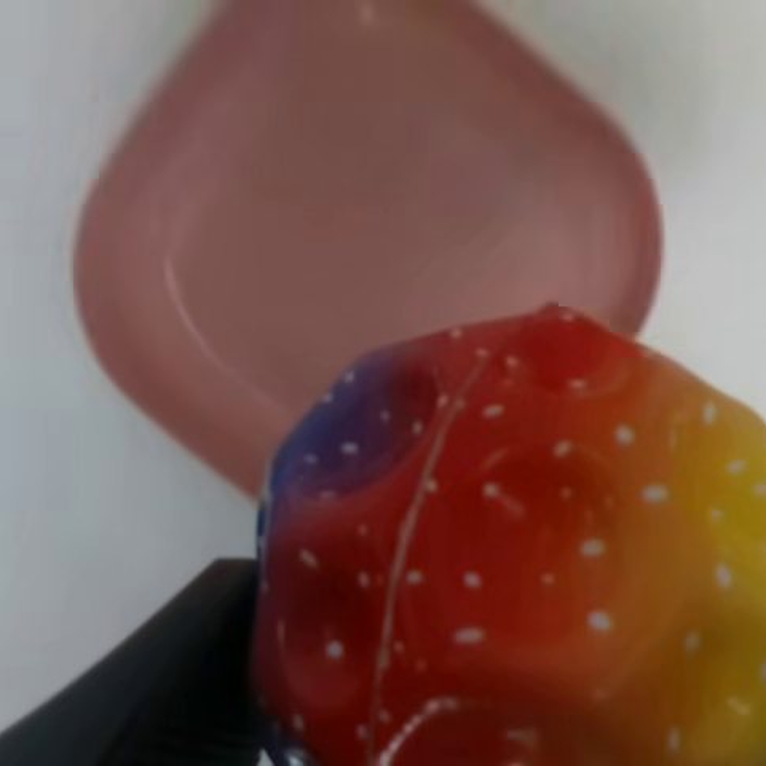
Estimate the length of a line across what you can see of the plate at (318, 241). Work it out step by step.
True size ≈ 13.9 cm
Edge pixels: (82, 315), (586, 100)
Size in the image = √((586 - 82)² + (315 - 100)²) = 548 px
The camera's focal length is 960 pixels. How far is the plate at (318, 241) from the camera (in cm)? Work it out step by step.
Distance = focal length · true size / size in the image = 960 · 13.9 / 548 = 24.4 cm
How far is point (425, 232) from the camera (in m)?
0.237
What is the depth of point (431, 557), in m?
0.086
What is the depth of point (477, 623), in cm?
8.3
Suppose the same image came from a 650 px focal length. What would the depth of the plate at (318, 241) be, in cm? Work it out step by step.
Distance = focal length · true size / size in the image = 650 · 13.9 / 548 = 16.5 cm
